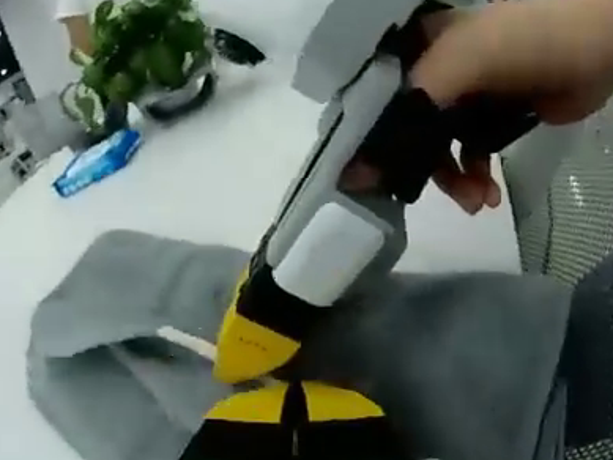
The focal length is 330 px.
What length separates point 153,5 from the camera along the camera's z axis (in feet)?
1.433

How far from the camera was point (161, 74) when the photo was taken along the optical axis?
1.638 ft

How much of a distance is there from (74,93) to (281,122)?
18.03 inches

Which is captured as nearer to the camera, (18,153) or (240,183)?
(240,183)

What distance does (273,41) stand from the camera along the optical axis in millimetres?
89

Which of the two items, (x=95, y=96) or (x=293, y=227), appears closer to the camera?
(x=293, y=227)

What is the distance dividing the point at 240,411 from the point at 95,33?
27.32 inches

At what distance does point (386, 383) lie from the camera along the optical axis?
13.8cm

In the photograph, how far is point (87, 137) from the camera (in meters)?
0.547

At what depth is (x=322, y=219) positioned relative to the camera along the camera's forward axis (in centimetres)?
8.8

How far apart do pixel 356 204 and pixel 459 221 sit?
15.8cm

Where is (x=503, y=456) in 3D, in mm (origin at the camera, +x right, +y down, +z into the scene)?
(83, 91, 96)

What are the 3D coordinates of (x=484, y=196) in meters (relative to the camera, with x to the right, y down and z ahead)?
(0.073, -0.014, 0.123)

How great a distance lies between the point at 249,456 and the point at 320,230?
0.197 ft

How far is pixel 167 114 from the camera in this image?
58.2 centimetres

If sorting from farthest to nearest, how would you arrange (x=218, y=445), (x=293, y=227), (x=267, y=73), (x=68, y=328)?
(x=267, y=73) → (x=68, y=328) → (x=293, y=227) → (x=218, y=445)

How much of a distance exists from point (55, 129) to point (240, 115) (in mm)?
2117

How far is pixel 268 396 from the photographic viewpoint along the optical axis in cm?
9.7

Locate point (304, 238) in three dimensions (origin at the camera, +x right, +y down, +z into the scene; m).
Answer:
(0.000, 0.002, 0.091)

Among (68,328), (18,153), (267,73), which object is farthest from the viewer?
(18,153)

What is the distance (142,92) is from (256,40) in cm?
54.1

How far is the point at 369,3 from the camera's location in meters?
0.073

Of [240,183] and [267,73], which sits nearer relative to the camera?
[240,183]
